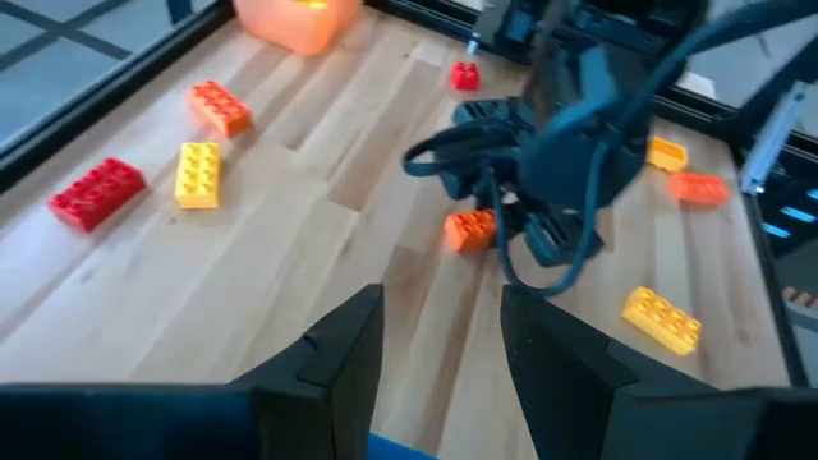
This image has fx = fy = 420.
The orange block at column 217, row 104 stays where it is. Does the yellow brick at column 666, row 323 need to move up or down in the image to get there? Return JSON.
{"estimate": "up"}
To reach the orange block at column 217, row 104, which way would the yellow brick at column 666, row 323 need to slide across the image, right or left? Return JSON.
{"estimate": "left"}
